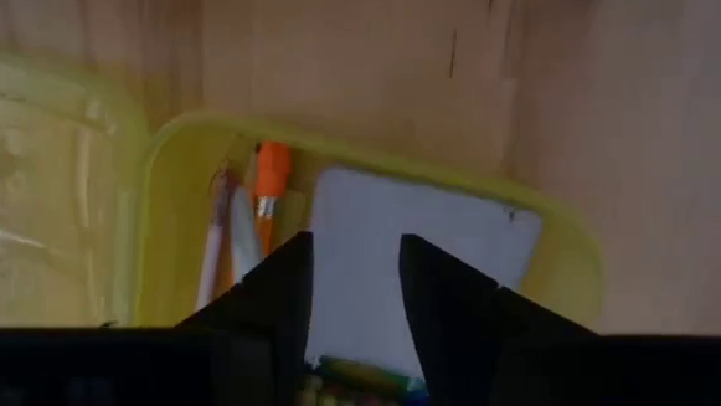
Exercise: find the lateral displacement from the fingertips to the orange pencil seen at (268,183). A rough figure will do. Tell me briefly.
Approximately 0.03 m to the left.
How far is the crayon box seen at (354,370) from my fingertips? A rough figure will do. Tell me briefly.
roughly 0.08 m
What is the forward (approach-axis) distance from the jaw tips to the orange pencil seen at (268,183)? A rough figure will do. Tell me briefly.
0.05 m along the approach axis.
